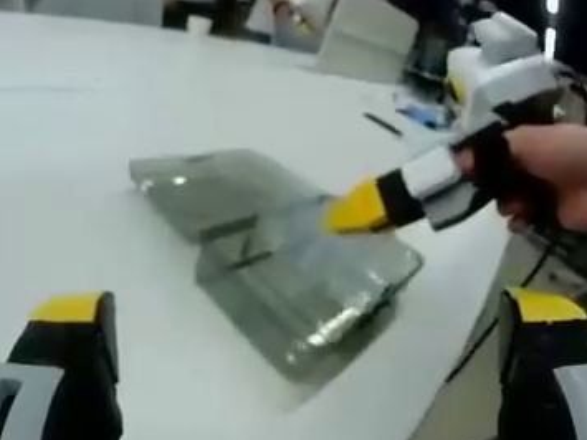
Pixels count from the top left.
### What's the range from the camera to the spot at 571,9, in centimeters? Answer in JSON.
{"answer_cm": 296}

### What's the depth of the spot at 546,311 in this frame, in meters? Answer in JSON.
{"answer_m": 0.09}

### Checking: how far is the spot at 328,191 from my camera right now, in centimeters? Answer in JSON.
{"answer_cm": 46}

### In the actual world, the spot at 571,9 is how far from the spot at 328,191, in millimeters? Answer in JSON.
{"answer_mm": 5168}

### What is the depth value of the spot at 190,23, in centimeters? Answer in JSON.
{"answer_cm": 92}

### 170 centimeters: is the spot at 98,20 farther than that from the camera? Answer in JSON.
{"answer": false}

